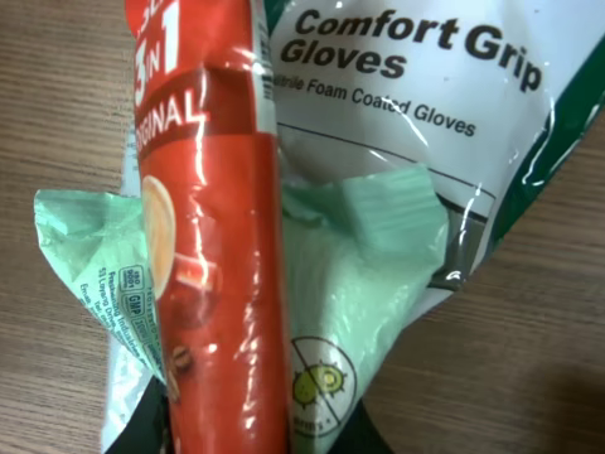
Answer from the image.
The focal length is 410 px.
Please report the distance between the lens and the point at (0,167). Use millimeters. 154 millimeters
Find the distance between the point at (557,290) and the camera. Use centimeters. 14.8 centimeters
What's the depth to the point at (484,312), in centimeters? 15.0 centimeters
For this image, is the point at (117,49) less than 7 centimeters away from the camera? no
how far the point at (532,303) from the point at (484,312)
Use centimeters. 1.6 centimeters
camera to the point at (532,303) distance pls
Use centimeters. 14.9 centimeters
